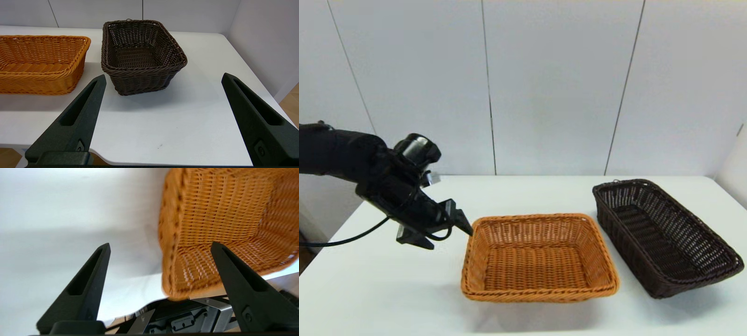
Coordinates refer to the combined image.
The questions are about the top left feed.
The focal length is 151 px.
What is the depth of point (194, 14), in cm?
66.5
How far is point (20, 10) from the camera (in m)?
0.669
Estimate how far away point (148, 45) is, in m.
0.572
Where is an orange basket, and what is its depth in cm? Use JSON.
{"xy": [39, 63], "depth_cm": 47.5}
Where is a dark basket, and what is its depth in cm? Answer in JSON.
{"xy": [142, 56], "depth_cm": 53.2}
